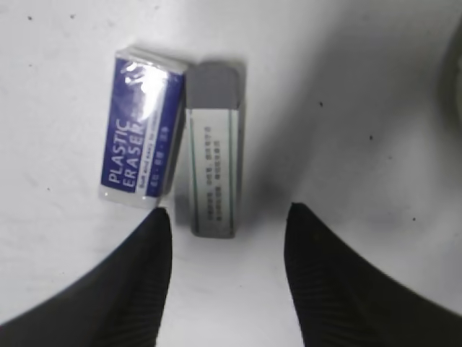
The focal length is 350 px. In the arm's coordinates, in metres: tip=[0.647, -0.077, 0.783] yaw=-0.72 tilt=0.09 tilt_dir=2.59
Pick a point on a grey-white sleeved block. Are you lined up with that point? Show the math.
Grey-white sleeved block: at (214, 167)
Spot straight below the gripper: (229, 234)
Offset right in the image ≈ -0.004 m
Offset up in the image ≈ 0.029 m
Image right, in the arm's axes = (cos(yaw), sin(yaw)) = (cos(-0.72), sin(-0.72)) = (0.752, -0.659)
Image up, in the arm's axes = (-sin(yaw), cos(yaw)) = (0.659, 0.752)
Move = offset right × image right + offset up × image up = -0.004 × (0.752, -0.659) + 0.029 × (0.659, 0.752) = (0.016, 0.024) m
Target = tip + move = (0.647, -0.077) + (0.016, 0.024) = (0.663, -0.053) m
Length of the move = √(0.016² + 0.024²) = 0.029 m
Lined up (within 0.02 m)? 0.029 ≥ 0.02, so no
